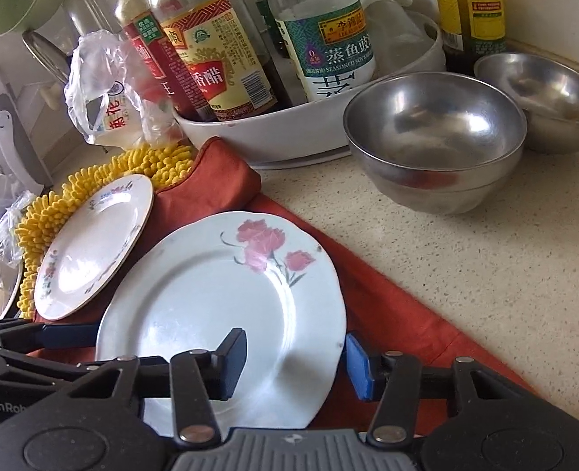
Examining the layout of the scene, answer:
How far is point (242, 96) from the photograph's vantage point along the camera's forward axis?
9.40 inches

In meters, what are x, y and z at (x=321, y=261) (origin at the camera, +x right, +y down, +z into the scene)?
(0.018, 0.014, 0.186)

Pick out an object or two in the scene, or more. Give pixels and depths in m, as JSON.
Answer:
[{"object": "speckled counter", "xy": [511, 272], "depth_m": 0.159}]

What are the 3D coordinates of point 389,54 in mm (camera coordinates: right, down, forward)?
(82, -152, 235)

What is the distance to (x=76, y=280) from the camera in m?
0.264

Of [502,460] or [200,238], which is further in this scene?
[200,238]

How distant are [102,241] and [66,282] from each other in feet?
0.188

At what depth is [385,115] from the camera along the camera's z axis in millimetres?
210

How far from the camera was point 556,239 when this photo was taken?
6.20 inches

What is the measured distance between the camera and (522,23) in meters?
0.226

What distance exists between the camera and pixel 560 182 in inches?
7.04

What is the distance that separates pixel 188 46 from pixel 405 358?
9.31 inches

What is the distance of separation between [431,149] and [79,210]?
1.225 feet

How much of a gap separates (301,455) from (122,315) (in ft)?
0.692

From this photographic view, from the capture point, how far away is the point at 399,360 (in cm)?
8.6

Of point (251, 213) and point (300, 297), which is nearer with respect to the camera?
point (300, 297)

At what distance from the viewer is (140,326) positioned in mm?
210

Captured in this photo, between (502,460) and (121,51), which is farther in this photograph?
(121,51)
